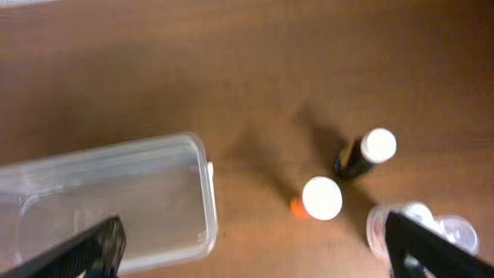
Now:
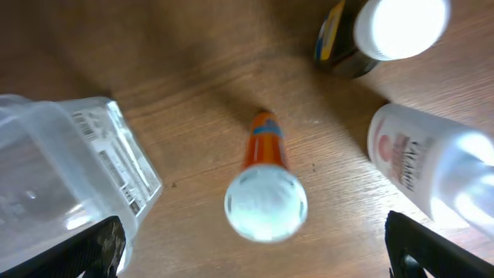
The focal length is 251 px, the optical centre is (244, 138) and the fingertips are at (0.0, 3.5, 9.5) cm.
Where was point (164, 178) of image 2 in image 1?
[220, 227]
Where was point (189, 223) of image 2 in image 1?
[226, 270]
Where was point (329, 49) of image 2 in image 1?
[346, 159]
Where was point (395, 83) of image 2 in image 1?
[381, 194]
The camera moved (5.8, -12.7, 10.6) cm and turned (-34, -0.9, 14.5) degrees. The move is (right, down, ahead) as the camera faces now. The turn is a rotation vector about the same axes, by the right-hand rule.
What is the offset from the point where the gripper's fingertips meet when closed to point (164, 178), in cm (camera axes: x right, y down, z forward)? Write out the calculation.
Match in image 1: (220, 227)
Lens distortion: small
Without the rotation = (220, 227) rotated by (34, 0.9, -14.5) degrees = (228, 77)
Disparity in y = 77 - 178 = -101 px
Pixels from centre = 77 - 138 = -61 px
Depth = (focal length · move down - pixels from centre · move ahead) / disparity = (251 · (-12.7) - (-61) · 10.6) / (-101) = (-3187.7 - (-646.6)) / (-101) = -2541.1 / (-101) = 25.2 cm
Right of the camera = (x - centre x) · depth / focal length = (164 - 244) · 25.2 / 251 = -8.0 cm
Down from the camera = (y - centre y) · depth / focal length = (178 - 138) · 25.2 / 251 = 4.0 cm
From the fingertips = (right, down, depth) - fingertips = (-8.0, 4.0, 25.2) - (0.0, 3.5, 9.5) = (-8.0, 0.5, 15.7) cm
Would the fingertips close on that exact spot? no
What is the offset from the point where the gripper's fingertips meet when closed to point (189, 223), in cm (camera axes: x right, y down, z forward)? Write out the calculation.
Match in image 1: (226, 270)
Lens distortion: small
Without the rotation = (226, 270) rotated by (34, 0.9, -14.5) degrees = (244, 112)
Disparity in y = 112 - 223 = -111 px
Pixels from centre = 112 - 138 = -26 px
Depth = (focal length · move down - pixels from centre · move ahead) / disparity = (251 · (-12.7) - (-26) · 10.6) / (-111) = (-3187.7 - (-275.6)) / (-111) = -2912.1 / (-111) = 26.2 cm
Right of the camera = (x - centre x) · depth / focal length = (189 - 244) · 26.2 / 251 = -5.7 cm
Down from the camera = (y - centre y) · depth / focal length = (223 - 138) · 26.2 / 251 = 8.9 cm
From the fingertips = (right, down, depth) - fingertips = (-5.7, 8.9, 26.2) - (0.0, 3.5, 9.5) = (-5.7, 5.4, 16.7) cm
Would the fingertips close on that exact spot? no
